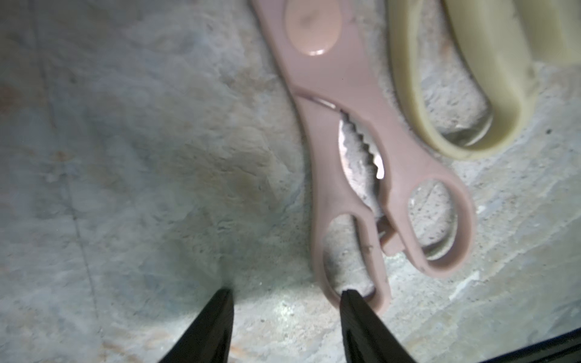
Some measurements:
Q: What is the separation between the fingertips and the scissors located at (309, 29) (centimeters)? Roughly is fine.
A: My estimate: 10 centimeters.
